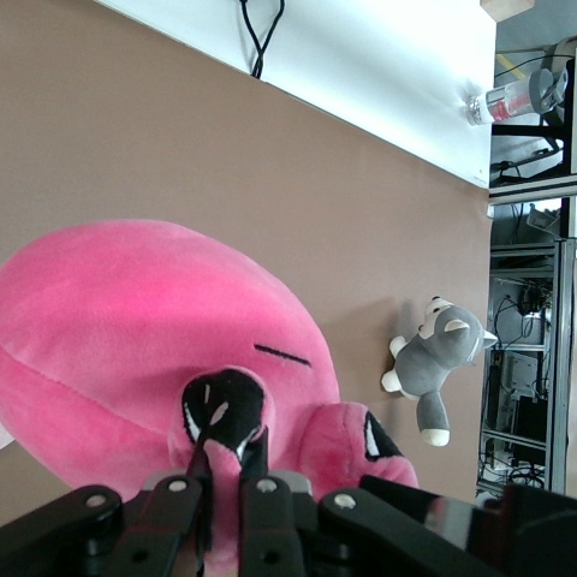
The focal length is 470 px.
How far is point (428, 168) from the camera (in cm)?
100.5
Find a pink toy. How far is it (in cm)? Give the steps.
Position in the image: (131, 337)
Edge pixels: (58, 475), (304, 309)
Apparent span = sqrt((304 - 58)^2 + (475 - 309)^2) = 297 px
Real span ≈ 11.4 cm
Distance from the camera = focal length * real span / apparent span = 470 * 11.4 / 297 = 18.0 cm
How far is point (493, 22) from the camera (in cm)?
119.7
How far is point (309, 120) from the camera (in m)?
0.774
